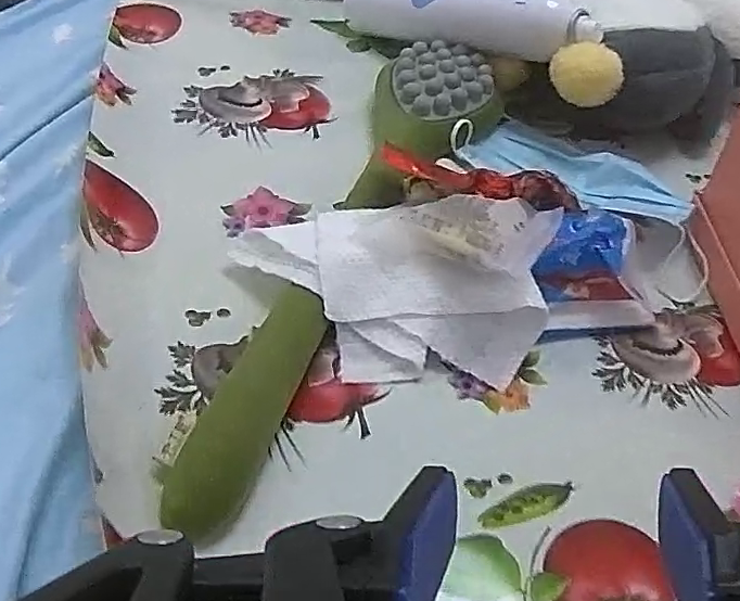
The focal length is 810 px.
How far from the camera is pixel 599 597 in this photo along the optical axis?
36.4 cm

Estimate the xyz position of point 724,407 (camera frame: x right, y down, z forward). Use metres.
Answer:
(0.212, 0.066, 0.456)

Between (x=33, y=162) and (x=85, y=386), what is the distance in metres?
0.24

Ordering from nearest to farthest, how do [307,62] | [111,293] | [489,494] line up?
1. [489,494]
2. [111,293]
3. [307,62]

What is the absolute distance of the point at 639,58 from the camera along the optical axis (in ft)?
1.84

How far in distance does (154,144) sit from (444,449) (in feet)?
1.00

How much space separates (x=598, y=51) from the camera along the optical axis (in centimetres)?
55.4

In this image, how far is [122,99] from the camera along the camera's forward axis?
1.893 feet

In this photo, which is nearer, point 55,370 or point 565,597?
point 565,597

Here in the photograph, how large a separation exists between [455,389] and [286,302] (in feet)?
0.34

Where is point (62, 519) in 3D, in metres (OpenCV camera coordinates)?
(-0.151, 0.101, 0.361)

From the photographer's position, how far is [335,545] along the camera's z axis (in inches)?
3.90

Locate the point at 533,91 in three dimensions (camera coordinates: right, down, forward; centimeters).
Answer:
(13.0, -17.2, 64.4)

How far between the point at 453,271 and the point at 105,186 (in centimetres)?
22.7

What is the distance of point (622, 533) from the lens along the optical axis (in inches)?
15.42

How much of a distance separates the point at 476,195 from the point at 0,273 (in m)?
0.29

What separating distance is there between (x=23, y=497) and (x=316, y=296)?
0.637 ft

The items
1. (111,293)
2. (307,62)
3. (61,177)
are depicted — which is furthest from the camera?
(307,62)

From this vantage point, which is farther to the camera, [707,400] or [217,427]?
[707,400]

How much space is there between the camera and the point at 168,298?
46.8 cm

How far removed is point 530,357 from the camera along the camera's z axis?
47.3 centimetres

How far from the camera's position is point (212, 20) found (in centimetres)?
69.1

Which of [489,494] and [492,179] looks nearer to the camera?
[489,494]
